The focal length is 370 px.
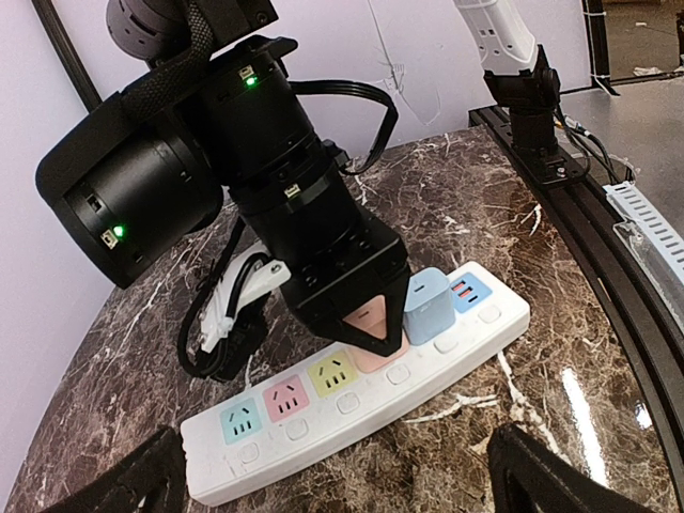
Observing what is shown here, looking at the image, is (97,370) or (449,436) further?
(97,370)

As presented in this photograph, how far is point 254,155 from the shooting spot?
15.6 centimetres

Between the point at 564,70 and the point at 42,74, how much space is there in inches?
41.00

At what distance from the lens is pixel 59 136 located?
561mm

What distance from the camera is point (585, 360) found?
22.6 cm

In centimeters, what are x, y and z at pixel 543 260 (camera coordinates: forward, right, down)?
(31.3, 20.2, 0.2)

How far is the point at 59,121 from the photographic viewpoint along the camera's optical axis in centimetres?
56.2

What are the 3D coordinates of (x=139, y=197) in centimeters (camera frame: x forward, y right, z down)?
(12.5, -7.3, -2.3)

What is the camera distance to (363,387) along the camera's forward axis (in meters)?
0.254

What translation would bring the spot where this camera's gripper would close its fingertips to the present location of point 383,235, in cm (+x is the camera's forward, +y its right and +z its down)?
(9.3, 2.3, -6.5)

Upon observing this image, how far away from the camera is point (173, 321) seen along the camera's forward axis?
457mm

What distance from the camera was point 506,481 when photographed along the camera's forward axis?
0.259 feet

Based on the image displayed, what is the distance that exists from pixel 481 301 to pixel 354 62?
0.517 metres

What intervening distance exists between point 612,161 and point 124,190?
52.1 centimetres

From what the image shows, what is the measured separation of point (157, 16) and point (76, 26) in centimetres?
76.7

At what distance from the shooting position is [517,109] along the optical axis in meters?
0.405

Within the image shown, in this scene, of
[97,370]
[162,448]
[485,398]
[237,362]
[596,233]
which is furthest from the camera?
[97,370]

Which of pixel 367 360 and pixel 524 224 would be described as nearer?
pixel 367 360

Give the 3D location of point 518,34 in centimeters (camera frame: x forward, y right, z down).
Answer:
(30.9, 20.0, -24.0)

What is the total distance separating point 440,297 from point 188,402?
0.883 feet

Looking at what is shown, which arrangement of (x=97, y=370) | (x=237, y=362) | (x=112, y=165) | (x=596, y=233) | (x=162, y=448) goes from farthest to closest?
(x=97, y=370), (x=596, y=233), (x=237, y=362), (x=112, y=165), (x=162, y=448)

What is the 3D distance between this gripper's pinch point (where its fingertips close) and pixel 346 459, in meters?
0.178

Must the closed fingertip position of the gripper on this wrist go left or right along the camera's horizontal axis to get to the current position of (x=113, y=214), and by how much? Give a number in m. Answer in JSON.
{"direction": "left", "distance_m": 0.085}

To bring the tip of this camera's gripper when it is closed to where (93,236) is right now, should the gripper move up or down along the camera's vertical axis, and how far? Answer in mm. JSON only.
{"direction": "up", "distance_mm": 62}

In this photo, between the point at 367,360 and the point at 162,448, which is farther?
the point at 367,360

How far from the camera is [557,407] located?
210 mm

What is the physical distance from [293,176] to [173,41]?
0.276 ft
